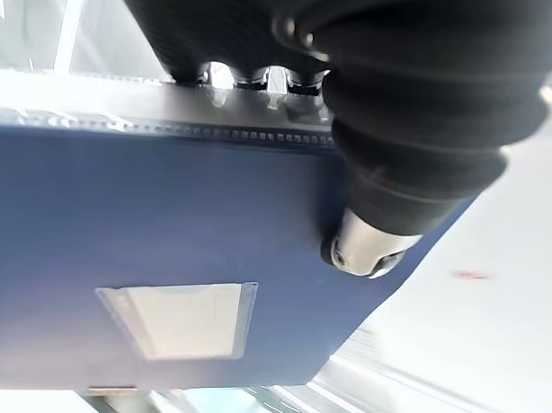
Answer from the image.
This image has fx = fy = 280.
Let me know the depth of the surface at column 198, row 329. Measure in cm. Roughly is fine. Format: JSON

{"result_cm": 15}

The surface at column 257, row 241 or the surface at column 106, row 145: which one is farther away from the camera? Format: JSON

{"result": "surface at column 257, row 241"}

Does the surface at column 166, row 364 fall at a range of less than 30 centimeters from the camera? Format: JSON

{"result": true}

